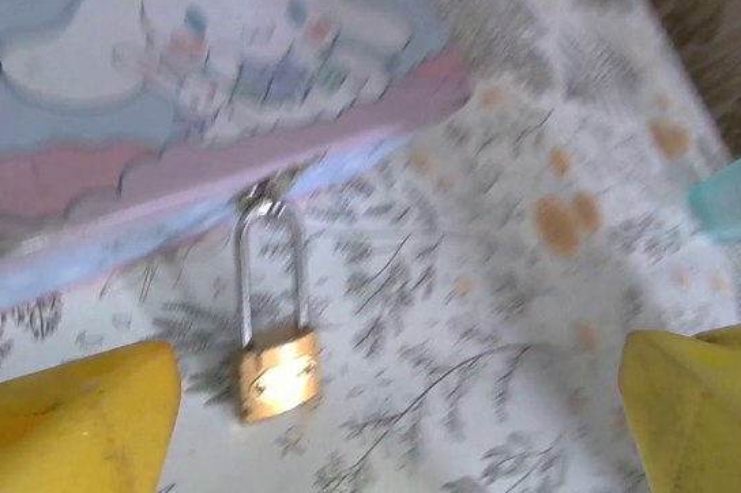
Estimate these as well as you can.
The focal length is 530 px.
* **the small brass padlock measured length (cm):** 7.2
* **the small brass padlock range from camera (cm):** 17.4
